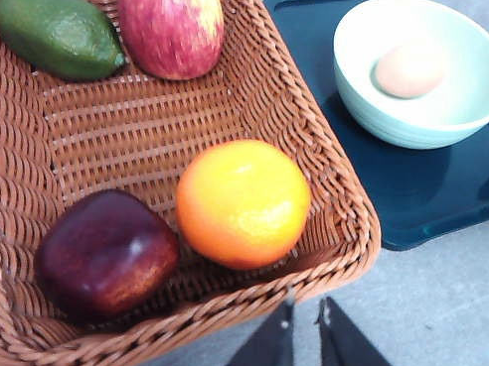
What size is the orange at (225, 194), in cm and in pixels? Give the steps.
Real size ~ 7.4 cm
Edge pixels: (183, 173), (301, 232)
Apparent size = sqrt((301 - 183)**2 + (232 - 173)**2) = 132 px
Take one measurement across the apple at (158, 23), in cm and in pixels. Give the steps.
Real size ~ 6.8 cm
Edge pixels: (119, 23), (223, 23)
Apparent size = 223 - 119 = 104 px
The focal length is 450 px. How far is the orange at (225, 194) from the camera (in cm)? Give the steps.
Depth = focal length * real size / apparent size = 450 * 7.4 / 132 = 25.2 cm
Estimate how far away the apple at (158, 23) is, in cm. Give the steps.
Depth = focal length * real size / apparent size = 450 * 6.8 / 104 = 29.4 cm
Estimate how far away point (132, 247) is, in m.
0.218
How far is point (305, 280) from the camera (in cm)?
23.1
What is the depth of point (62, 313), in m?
0.225
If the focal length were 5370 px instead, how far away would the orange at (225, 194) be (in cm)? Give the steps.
Depth = focal length * real size / apparent size = 5370 * 7.4 / 132 = 301.0 cm
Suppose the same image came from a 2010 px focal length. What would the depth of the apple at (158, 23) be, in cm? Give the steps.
Depth = focal length * real size / apparent size = 2010 * 6.8 / 104 = 131.4 cm
